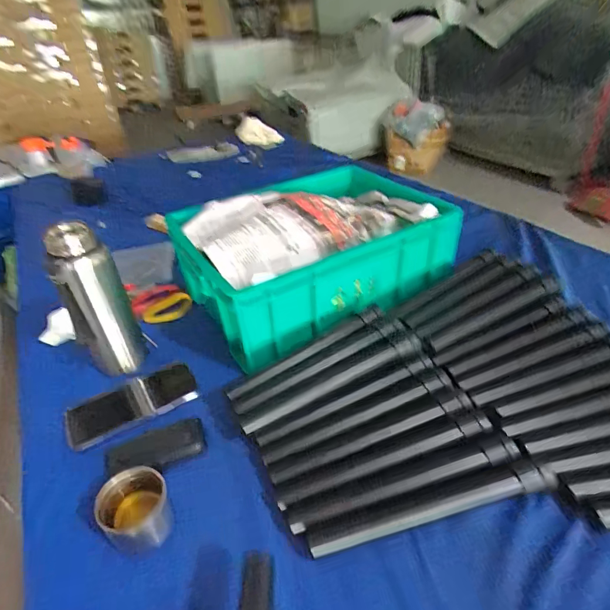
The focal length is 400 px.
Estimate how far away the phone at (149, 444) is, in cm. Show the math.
Edges: (104, 468), (204, 435)
Real size parallel to the image plane ~ 12.2 cm
Size in the image = sqrt((204 - 104)**2 + (468 - 435)**2) = 105 px
Depth = focal length * real size / size in the image = 400 * 12.2 / 105 = 46.5 cm
